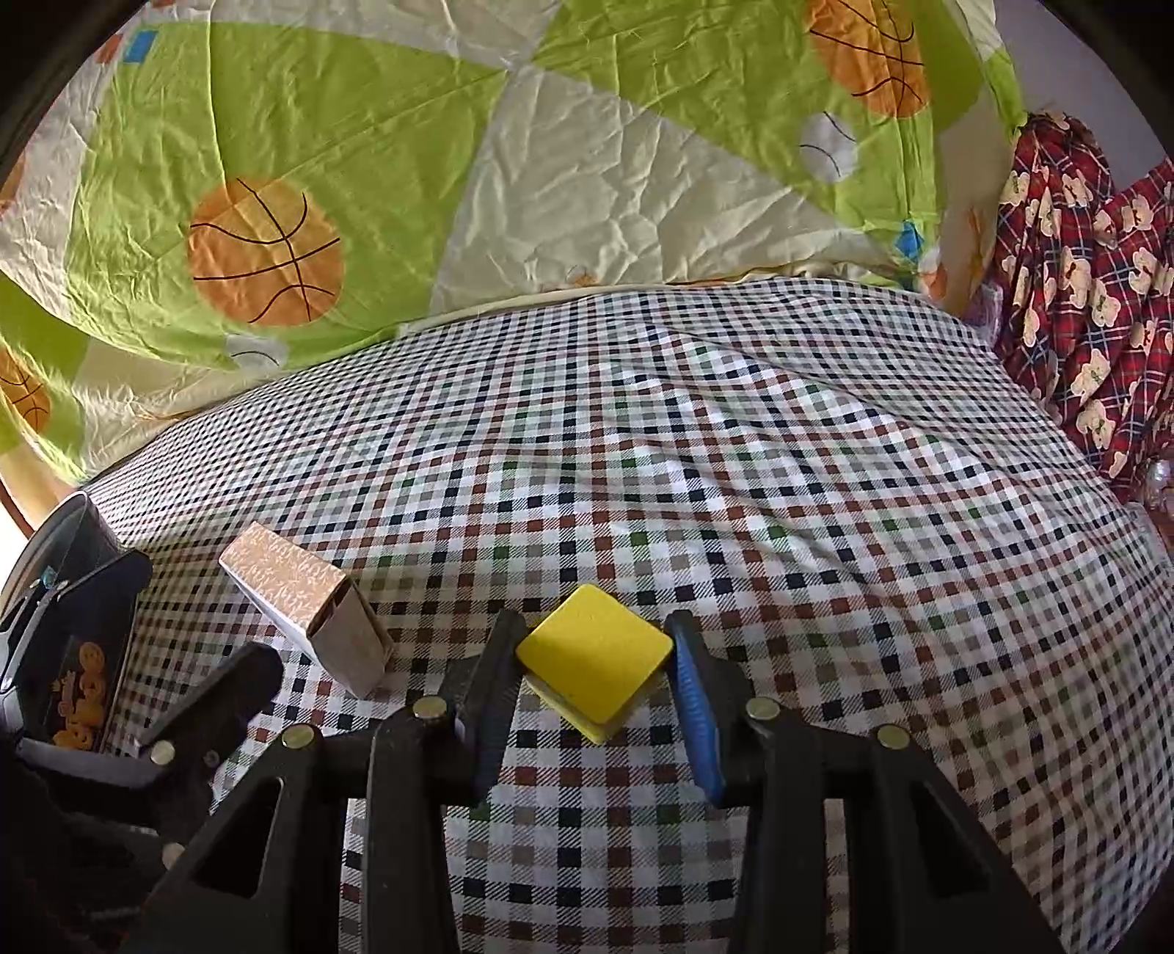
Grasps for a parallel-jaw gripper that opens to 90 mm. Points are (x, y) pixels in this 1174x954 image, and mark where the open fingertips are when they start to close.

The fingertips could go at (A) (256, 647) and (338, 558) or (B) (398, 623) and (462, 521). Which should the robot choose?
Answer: A

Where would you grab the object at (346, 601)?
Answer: [[280, 659], [351, 569]]

